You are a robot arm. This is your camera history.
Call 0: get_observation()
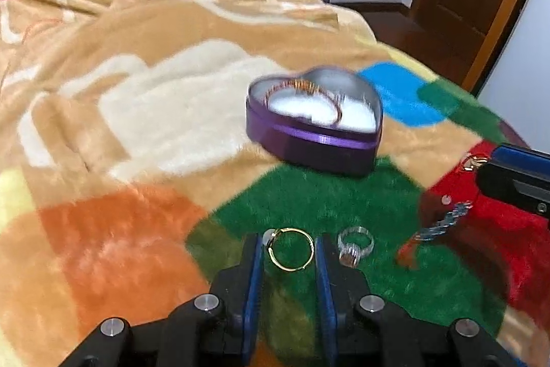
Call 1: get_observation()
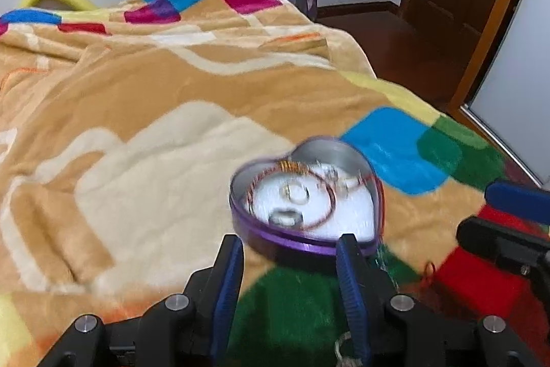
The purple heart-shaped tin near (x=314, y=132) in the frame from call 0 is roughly 4 in across.
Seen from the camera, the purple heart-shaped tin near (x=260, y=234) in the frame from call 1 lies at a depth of 7 in.
